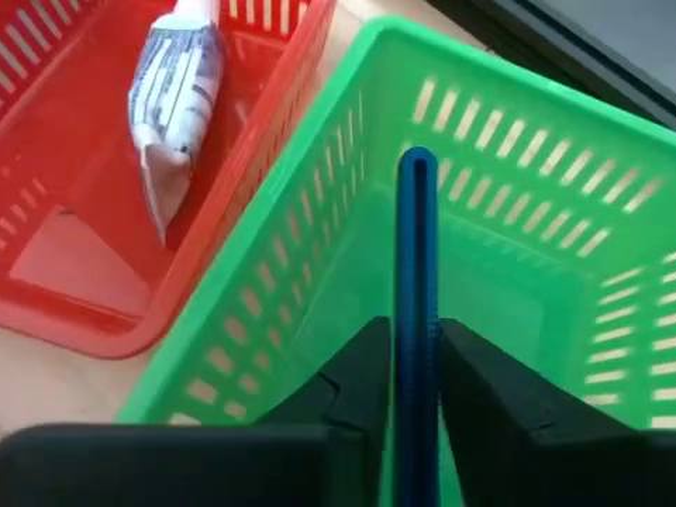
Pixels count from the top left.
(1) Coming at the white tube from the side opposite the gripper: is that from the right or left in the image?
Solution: left
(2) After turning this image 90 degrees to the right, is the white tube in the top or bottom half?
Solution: top
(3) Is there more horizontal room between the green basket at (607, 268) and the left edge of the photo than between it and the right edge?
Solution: yes
